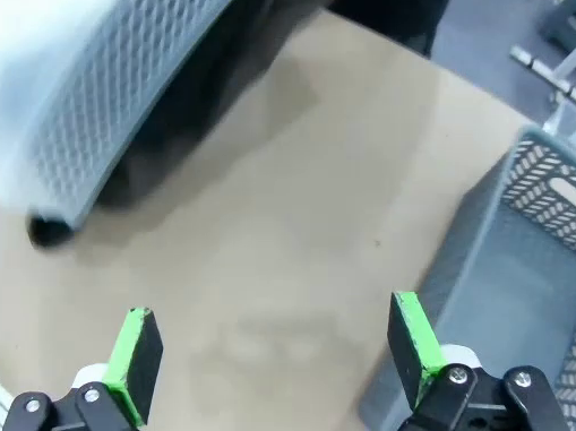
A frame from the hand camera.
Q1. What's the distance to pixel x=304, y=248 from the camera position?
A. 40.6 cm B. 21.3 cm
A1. A.

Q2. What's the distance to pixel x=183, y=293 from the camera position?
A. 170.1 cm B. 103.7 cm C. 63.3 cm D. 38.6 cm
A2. D.

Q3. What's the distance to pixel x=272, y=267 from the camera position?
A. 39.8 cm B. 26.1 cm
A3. A.

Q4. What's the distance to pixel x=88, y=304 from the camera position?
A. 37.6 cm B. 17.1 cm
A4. A.

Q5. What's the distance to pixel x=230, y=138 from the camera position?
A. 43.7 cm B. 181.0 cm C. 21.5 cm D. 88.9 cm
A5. A.

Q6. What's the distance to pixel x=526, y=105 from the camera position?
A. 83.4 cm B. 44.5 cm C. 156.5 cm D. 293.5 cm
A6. C.

